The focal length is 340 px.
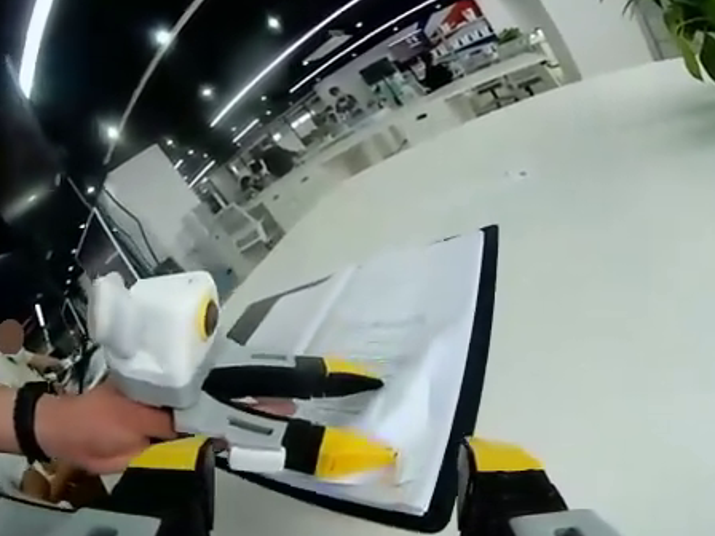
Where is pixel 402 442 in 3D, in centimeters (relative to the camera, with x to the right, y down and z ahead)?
(3.0, 10.8, 19.0)

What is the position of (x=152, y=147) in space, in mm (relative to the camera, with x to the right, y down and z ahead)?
(-3065, -1934, 4243)

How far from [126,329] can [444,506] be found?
0.196 m

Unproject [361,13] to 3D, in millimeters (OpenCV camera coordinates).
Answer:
(170, -4215, 4402)

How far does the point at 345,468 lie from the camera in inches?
6.52

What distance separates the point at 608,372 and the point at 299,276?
0.530 m

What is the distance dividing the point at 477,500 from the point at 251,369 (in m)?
0.189

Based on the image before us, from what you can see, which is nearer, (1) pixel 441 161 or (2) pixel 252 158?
(1) pixel 441 161

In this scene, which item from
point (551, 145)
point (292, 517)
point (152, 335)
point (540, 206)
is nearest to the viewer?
point (152, 335)

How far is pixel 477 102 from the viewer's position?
3884 millimetres

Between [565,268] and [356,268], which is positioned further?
[356,268]

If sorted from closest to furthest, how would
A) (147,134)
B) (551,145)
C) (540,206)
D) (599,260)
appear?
(599,260), (540,206), (551,145), (147,134)

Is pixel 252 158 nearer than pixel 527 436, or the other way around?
pixel 527 436

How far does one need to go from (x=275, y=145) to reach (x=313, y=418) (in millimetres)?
5278

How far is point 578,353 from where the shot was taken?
0.587 ft

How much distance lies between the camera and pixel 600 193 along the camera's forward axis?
291 millimetres

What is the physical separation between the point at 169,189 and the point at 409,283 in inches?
190.66

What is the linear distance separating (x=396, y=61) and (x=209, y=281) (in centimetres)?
533.6

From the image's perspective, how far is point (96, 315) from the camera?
132mm

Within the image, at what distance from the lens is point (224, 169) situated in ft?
15.542

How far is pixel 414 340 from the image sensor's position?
0.275m

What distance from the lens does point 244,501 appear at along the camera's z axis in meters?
0.220

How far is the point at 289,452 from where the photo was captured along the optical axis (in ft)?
0.533
